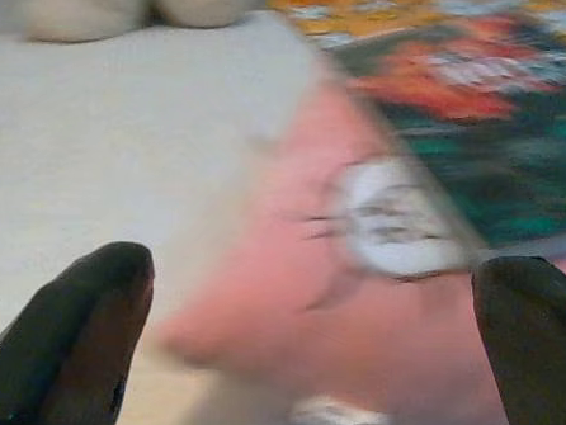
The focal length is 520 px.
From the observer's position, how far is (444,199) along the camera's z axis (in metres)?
0.230

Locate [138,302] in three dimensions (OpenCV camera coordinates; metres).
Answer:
(-0.027, 0.017, 0.095)

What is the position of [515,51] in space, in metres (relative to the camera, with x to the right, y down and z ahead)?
(0.144, -0.099, 0.326)

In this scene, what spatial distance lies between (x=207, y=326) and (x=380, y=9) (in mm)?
1093

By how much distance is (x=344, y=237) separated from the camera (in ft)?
0.773

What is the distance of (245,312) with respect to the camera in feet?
0.729

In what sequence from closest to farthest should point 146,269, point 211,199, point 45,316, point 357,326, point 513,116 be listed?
point 45,316
point 146,269
point 357,326
point 513,116
point 211,199

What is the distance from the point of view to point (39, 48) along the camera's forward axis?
96.6 centimetres

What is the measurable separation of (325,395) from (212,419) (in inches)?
3.30

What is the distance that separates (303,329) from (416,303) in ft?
0.156

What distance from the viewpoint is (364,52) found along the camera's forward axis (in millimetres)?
344

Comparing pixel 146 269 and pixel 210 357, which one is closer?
pixel 146 269

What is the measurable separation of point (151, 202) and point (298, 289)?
0.281m

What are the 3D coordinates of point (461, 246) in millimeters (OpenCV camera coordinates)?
(72, 14, 210)

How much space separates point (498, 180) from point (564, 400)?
176 millimetres

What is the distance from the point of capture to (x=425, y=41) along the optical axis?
0.346 m

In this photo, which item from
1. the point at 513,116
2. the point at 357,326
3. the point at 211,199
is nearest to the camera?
the point at 357,326

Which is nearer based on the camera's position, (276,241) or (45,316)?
(45,316)

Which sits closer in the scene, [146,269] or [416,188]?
[146,269]

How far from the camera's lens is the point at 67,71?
2.734ft

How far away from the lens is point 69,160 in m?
0.549

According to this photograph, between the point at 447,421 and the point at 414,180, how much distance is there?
0.345 ft

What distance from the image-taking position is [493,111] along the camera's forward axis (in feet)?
0.912
